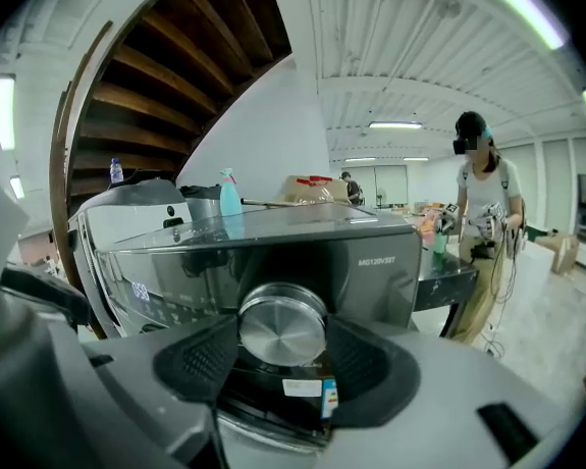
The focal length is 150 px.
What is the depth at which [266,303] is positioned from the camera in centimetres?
8.3

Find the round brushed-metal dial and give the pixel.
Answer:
(281, 325)

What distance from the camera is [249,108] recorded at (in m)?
1.340

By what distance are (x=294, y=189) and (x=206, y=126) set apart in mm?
1232

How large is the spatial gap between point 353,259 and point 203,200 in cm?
124.7

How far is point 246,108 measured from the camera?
1.338 metres

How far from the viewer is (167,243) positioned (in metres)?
0.113

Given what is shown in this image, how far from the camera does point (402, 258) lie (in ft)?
0.308

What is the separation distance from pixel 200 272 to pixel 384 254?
13.5cm

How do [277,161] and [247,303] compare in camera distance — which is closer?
[247,303]

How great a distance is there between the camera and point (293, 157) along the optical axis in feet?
4.961

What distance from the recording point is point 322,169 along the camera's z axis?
1840 mm

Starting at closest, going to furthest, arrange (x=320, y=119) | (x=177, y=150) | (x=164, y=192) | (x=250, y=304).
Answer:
1. (x=250, y=304)
2. (x=164, y=192)
3. (x=177, y=150)
4. (x=320, y=119)

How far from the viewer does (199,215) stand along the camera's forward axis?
3.503 ft

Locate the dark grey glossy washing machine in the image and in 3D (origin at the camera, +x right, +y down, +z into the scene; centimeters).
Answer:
[363, 256], at (4.6, 1.4, 9.6)

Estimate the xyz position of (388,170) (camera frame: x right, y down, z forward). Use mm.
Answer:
(3845, -2542, 5482)

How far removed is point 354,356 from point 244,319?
0.067m

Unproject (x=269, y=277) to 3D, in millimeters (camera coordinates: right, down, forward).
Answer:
(-16, 31, 106)

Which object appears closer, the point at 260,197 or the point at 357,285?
the point at 357,285
